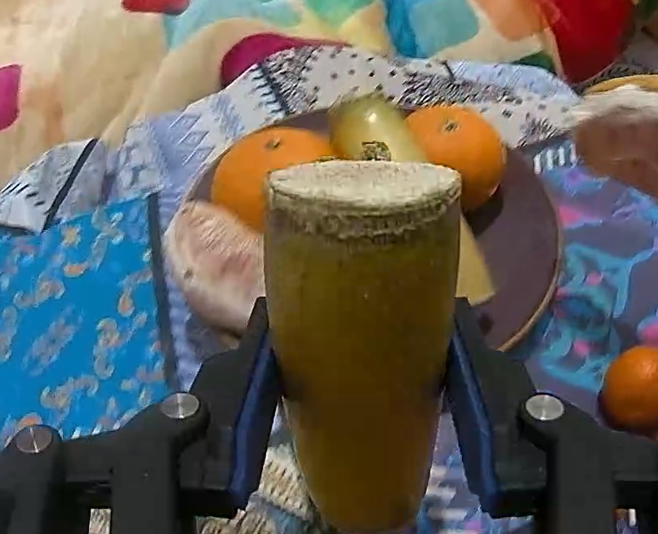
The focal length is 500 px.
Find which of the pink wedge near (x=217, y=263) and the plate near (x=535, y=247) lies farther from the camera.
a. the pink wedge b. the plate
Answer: b.
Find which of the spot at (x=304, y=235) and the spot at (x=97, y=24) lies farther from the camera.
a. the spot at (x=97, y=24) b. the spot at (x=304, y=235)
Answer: a.
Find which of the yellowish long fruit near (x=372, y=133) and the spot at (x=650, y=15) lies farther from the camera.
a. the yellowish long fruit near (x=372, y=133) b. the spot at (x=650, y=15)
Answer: b.
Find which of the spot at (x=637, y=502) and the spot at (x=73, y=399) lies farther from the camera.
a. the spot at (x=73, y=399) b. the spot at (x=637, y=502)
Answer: a.
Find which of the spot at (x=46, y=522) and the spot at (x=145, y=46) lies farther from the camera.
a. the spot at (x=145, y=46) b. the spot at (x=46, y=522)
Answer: a.
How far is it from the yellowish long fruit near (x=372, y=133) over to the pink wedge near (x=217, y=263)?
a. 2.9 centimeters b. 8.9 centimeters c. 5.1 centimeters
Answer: b.
